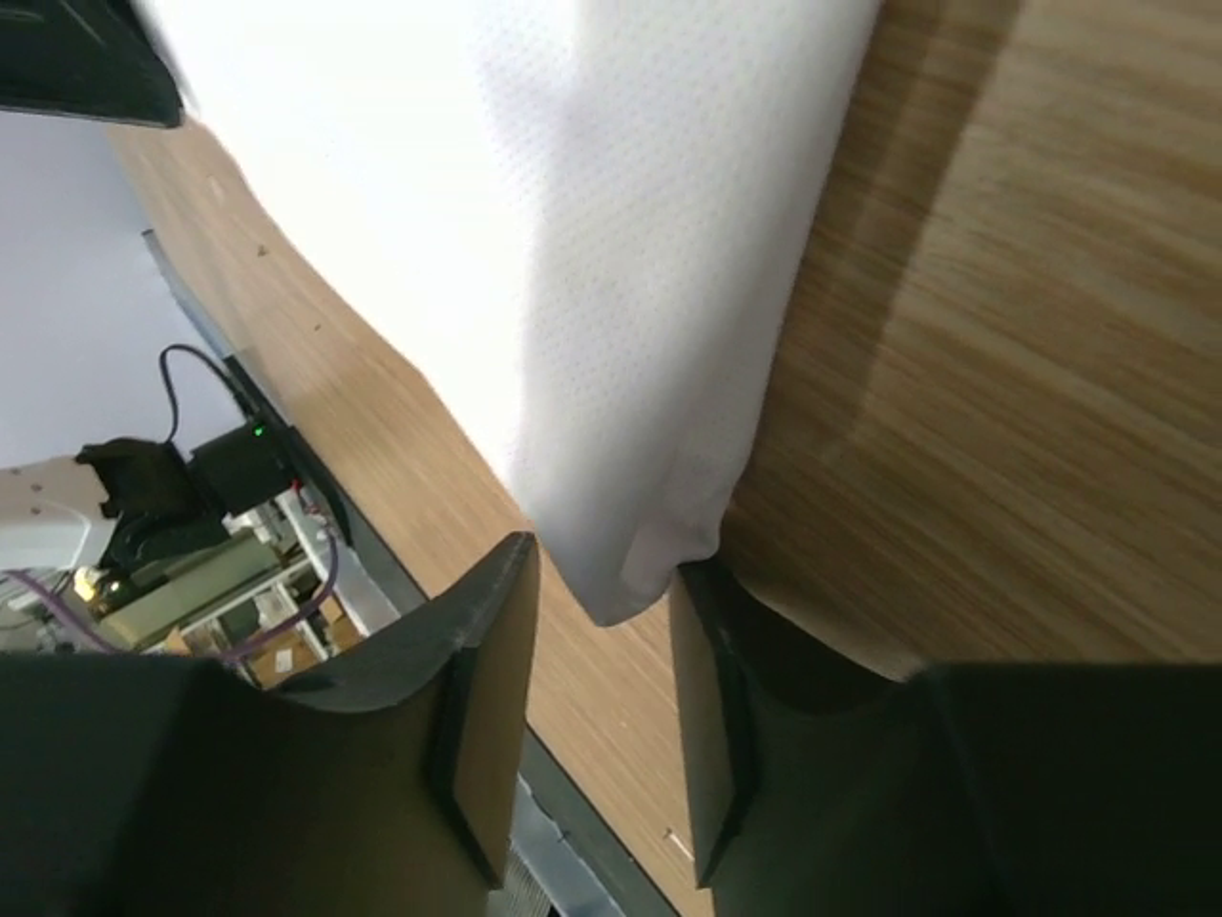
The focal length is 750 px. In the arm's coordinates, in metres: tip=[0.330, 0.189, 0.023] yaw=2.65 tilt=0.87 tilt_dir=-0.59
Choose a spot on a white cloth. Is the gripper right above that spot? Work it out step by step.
White cloth: pixel (558, 195)
Spot straight below the gripper: (651, 513)
Gap right in the image ≈ -0.003 m
Gap up in the image ≈ 0.073 m
Image right, in the arm's axes = (cos(yaw), sin(yaw)) = (cos(2.65), sin(2.65)) = (-0.882, 0.472)
Image up, in the arm's axes = (-sin(yaw), cos(yaw)) = (-0.472, -0.882)
Move = gap right * image right + gap up * image up = -0.003 * (-0.882, 0.472) + 0.073 * (-0.472, -0.882) = (-0.032, -0.066) m
New position = tip + move = (0.330, 0.189) + (-0.032, -0.066) = (0.298, 0.123) m
Distance to move = sqrt((-0.032)^2 + (-0.066)^2) = 0.073 m
Lined up (within 0.02 m)? 0.073 >= 0.02, so no
